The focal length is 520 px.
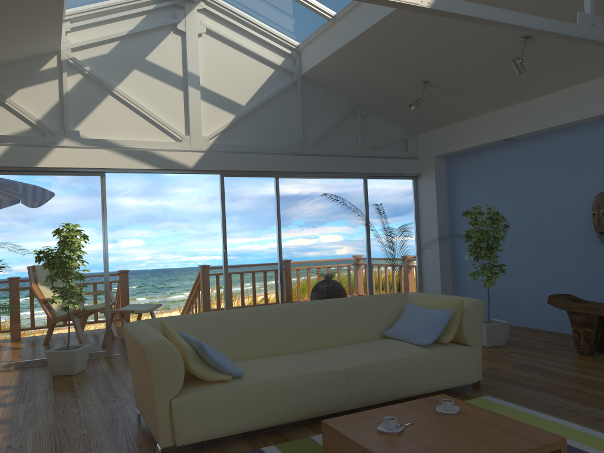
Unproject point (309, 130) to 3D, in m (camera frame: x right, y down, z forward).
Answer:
(0.10, -1.25, 6.78)

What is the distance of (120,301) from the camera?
24.8 ft

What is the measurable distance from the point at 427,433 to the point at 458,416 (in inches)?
11.1

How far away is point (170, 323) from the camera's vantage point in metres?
3.53

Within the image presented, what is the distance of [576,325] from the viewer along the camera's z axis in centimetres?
470

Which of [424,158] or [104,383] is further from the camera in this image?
[424,158]

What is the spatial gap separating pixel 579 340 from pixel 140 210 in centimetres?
986

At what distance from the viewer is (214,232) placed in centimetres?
1268

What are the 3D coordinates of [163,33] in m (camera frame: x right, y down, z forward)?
(-1.59, -2.22, 6.01)

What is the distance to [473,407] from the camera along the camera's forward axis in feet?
9.02

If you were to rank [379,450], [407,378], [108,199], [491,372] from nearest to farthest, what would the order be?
[379,450] → [407,378] → [491,372] → [108,199]

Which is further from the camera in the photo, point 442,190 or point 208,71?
point 442,190

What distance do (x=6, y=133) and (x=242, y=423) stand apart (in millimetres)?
4084

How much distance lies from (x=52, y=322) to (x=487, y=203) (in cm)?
521

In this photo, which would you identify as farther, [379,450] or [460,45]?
[460,45]

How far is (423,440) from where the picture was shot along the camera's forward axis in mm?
2348

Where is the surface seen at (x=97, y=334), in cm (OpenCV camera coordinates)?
(-218, 115, 558)

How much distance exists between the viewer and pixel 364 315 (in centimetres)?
410

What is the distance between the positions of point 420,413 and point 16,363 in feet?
14.1

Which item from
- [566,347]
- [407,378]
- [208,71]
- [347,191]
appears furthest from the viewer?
[347,191]

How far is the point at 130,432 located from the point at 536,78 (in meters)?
4.87

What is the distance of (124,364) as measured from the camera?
5114mm

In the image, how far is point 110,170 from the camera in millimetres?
5629
